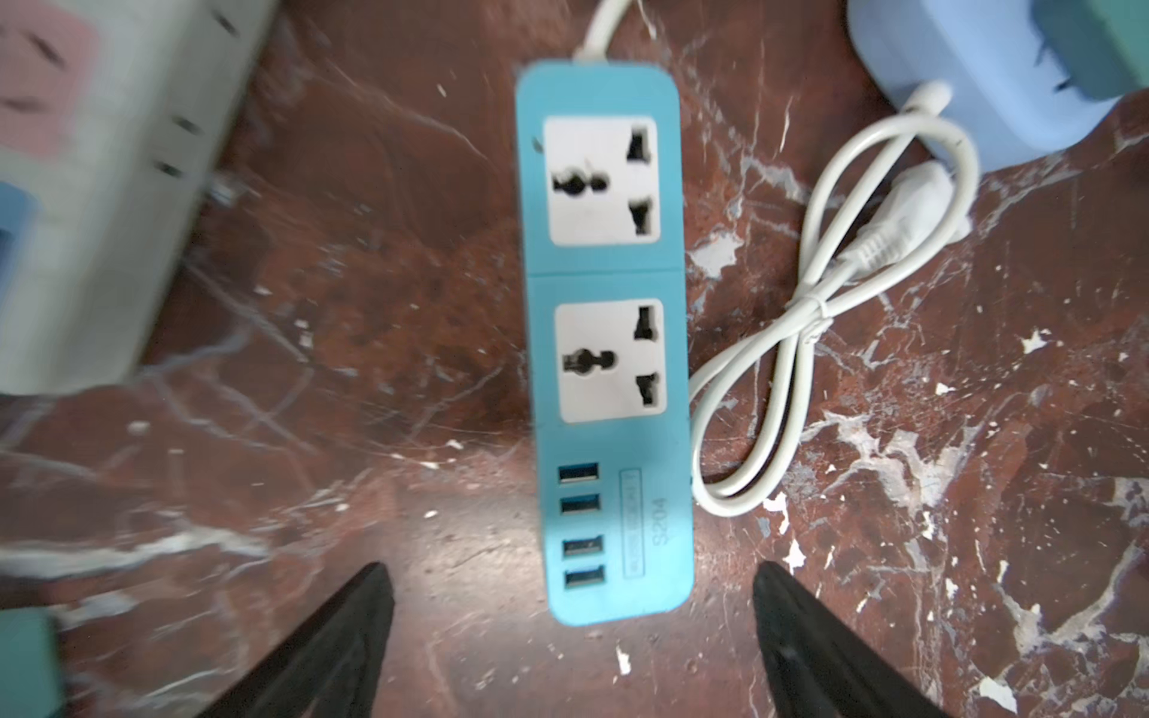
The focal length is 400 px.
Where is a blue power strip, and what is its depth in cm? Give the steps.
Location: (616, 507)
Endpoints: (528, 344), (685, 338)
Size in pixels = √((685 − 528)² + (344 − 338)²) = 157 px
True size ≈ 4.9 cm
Depth = focal length × true size ÷ size in pixels = 400 × 4.9 ÷ 157 = 12.5 cm
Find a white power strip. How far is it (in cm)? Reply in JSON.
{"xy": [114, 190], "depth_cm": 10.4}
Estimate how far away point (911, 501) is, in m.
0.18
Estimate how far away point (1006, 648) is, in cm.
19.3
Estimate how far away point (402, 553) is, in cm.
14.9
